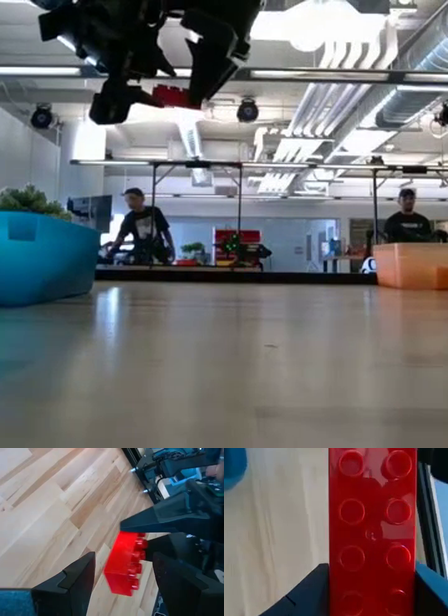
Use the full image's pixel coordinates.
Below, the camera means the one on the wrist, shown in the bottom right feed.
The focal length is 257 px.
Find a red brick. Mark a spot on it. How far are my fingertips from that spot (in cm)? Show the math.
Where the fingertips would meet: pixel (367, 573), depth ≈ 10.9 cm
Red brick: pixel (370, 531), depth ≈ 9.2 cm
Ahead = object depth - fingertip depth = 9.2 - 10.9 = -1.7 cm
Right of the fingertips ≈ 0.0 cm
Down from the fingertips ≈ -1.8 cm
Total distance = √(ahead² + right² + down²) = √((-1.7)² + 0.0² + (-1.8)²) = 2.5 cm
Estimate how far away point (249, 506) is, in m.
0.32
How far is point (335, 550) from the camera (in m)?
0.09
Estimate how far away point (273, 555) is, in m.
0.32
